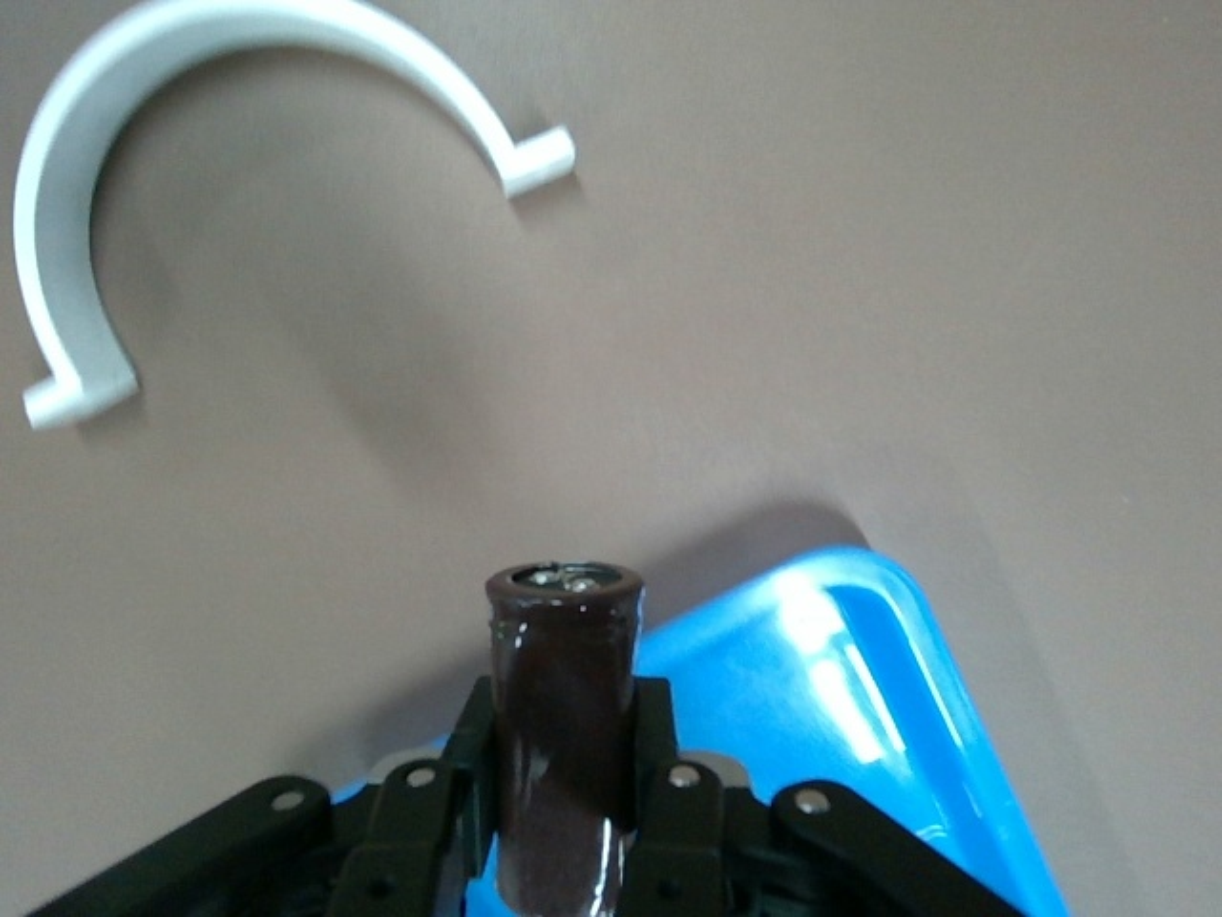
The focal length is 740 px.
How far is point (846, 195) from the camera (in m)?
0.270
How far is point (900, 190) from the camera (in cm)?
27.1
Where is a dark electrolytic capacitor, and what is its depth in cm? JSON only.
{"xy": [566, 619], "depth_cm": 13.3}
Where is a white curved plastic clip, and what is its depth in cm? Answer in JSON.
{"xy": [159, 39], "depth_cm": 22.4}
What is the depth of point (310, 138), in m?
0.251
